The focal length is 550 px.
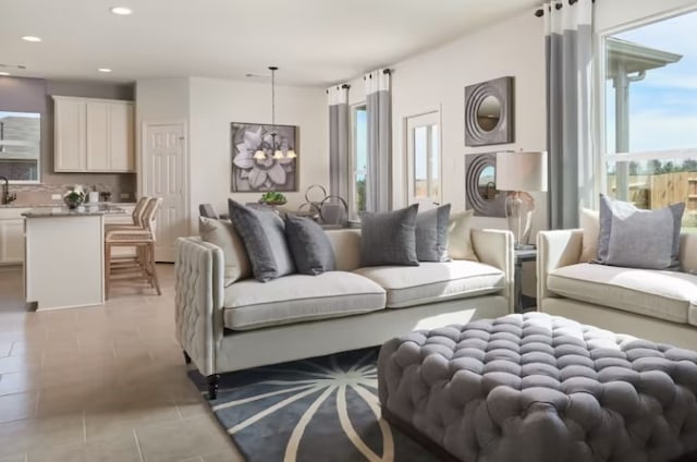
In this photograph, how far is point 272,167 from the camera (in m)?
8.62

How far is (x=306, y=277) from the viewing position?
3287 millimetres

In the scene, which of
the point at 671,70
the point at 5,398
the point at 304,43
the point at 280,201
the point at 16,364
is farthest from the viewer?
the point at 280,201

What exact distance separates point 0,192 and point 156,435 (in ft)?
22.6

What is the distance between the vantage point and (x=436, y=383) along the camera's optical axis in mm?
2062

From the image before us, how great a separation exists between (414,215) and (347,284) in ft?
2.86

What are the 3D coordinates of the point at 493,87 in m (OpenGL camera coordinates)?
(1.42, 1.40, -5.43)

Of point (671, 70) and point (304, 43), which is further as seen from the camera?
point (304, 43)

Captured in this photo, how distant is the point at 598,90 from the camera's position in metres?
4.55

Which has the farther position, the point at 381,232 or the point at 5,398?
the point at 381,232

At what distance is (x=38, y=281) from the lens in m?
4.89

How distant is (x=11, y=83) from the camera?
7.82 m

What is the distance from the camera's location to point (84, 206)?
644 centimetres

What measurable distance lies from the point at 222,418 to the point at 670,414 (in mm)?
1831

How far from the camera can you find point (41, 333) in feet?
13.5

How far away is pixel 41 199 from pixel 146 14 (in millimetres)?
4202

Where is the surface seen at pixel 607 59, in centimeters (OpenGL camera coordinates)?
(211, 140, -452)

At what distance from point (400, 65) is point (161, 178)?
3.78 meters

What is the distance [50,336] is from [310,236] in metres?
2.16

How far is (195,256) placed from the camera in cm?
298

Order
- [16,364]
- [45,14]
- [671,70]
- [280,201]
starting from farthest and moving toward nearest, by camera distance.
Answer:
[280,201]
[45,14]
[671,70]
[16,364]

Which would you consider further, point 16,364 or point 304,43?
point 304,43

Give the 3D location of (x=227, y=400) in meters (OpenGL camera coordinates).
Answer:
(-0.62, -0.86, -2.81)
